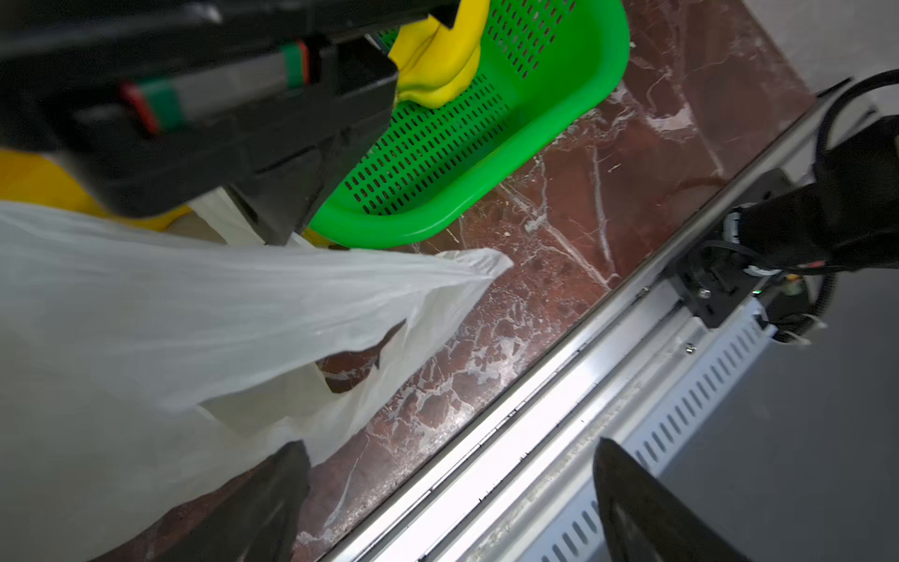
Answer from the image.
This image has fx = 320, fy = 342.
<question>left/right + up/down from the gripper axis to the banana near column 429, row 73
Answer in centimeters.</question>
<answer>Left: 1.3 centimeters, then up: 11.0 centimeters</answer>
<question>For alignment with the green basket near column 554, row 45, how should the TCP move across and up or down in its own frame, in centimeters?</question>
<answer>Right: 8.7 centimeters, then up: 13.2 centimeters</answer>
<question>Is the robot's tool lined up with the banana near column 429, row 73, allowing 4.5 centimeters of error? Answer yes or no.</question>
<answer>No</answer>
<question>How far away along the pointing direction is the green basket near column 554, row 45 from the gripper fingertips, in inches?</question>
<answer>9.7 inches</answer>
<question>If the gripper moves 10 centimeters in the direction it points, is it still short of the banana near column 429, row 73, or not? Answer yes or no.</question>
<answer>Yes</answer>
